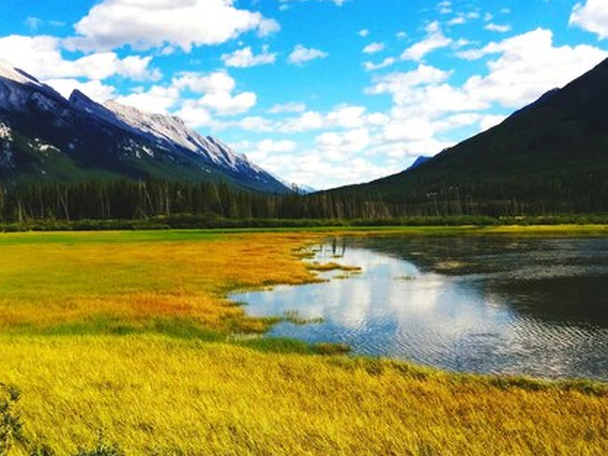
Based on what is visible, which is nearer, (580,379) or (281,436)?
(281,436)

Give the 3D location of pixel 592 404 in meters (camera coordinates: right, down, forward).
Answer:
(9.82, 5.99, 21.07)

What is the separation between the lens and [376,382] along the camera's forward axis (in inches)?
946

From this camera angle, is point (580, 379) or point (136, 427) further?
point (580, 379)

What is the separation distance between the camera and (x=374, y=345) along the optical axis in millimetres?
33187

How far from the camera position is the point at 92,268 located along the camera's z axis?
70.1m

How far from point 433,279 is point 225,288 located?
70.0 feet

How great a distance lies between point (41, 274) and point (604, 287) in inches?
2226

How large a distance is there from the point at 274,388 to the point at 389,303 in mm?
25642

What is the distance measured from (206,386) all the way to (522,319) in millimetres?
25304

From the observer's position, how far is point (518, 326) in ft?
125

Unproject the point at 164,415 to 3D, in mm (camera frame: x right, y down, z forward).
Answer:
(-4387, 5876, 18663)

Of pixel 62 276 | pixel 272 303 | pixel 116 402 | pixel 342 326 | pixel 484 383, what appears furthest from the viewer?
pixel 62 276

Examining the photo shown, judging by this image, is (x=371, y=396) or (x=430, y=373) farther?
(x=430, y=373)

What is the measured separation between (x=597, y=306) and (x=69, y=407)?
38314mm

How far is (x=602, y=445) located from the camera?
1675 centimetres

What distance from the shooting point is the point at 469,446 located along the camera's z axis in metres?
16.3

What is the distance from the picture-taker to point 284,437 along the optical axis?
16.8 metres

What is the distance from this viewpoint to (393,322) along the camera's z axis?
39.7 meters

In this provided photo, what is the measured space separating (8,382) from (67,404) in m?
4.20

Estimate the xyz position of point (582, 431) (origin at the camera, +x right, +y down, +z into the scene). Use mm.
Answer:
(8045, 5896, 17925)

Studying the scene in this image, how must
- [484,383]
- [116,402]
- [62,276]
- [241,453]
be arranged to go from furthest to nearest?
[62,276], [484,383], [116,402], [241,453]

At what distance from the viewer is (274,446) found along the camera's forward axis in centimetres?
1615
